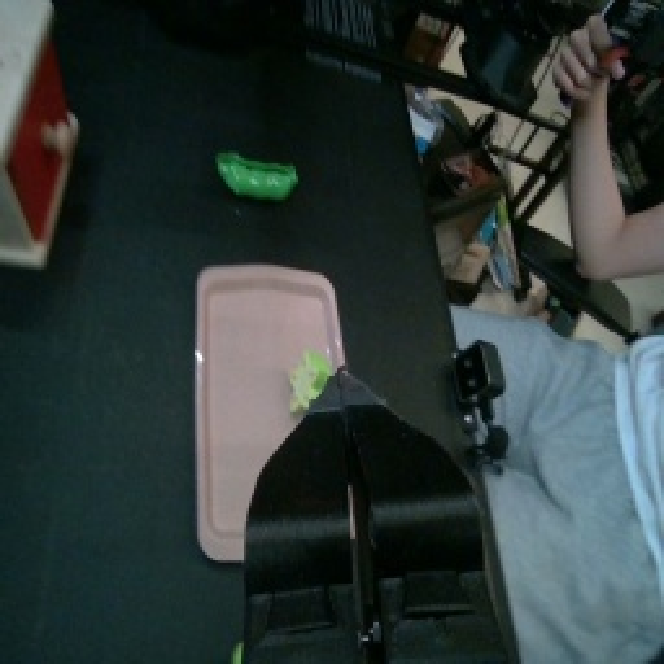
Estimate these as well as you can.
Q1. Along the viewing direction, how far away is the spot at pixel (73,421)?
A1. 32.5 cm.

Q2. How far is it from the spot at pixel (398,392) over to the spot at pixel (73,421)?
A2. 29.1 cm.

Q3. Depth check: which is nearer the camera, the spot at pixel (600,603) or the spot at pixel (102,317)?
A3. The spot at pixel (102,317).

